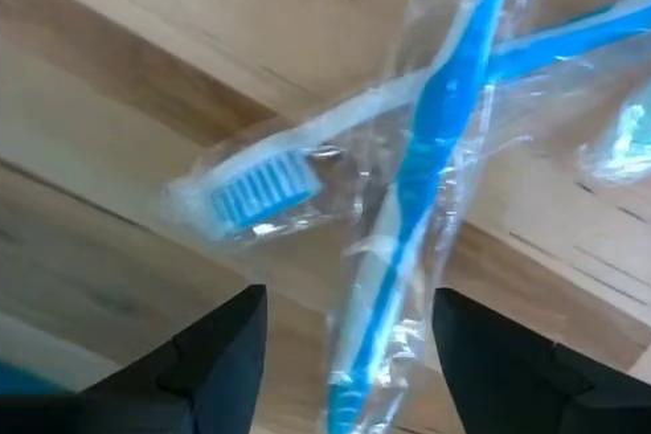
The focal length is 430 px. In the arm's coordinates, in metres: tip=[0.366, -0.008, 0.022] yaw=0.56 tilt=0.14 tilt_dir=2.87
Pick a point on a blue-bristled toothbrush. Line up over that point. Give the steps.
Blue-bristled toothbrush: at (458, 69)
Where the gripper would land: (361, 293)
Error right in the image ≈ 0.021 m
Error up in the image ≈ 0.058 m
Image right, in the arm's axes = (cos(yaw), sin(yaw)) = (cos(0.56), sin(0.56)) = (0.847, 0.531)
Image up, in the arm's axes = (-sin(yaw), cos(yaw)) = (-0.531, 0.847)
Move = error right × image right + error up × image up = 0.021 × (0.847, 0.531) + 0.058 × (-0.531, 0.847) = (-0.013, 0.060) m
Target = tip + move = (0.366, -0.008) + (-0.013, 0.060) = (0.353, 0.052) m
Distance to move = √((-0.013)² + 0.060²) = 0.061 m
Lined up already (within 0.02 m)? 0.061 ≥ 0.02, so no
